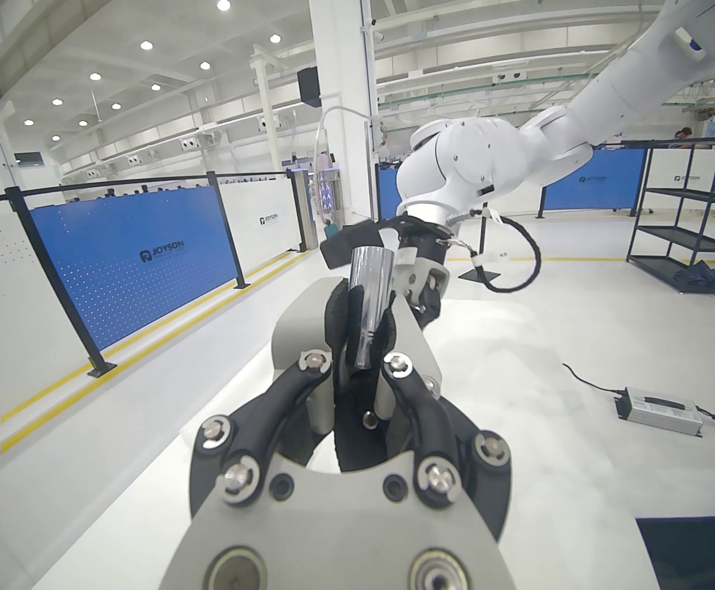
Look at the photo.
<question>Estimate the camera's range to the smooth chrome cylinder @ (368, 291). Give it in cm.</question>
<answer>11.5</answer>
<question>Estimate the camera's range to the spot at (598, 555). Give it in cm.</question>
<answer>21.3</answer>
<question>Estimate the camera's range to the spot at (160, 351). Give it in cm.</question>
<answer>192.4</answer>
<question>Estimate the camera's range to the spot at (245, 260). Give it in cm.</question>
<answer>306.4</answer>
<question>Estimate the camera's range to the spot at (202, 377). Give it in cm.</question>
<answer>156.8</answer>
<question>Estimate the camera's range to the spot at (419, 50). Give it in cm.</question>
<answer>507.9</answer>
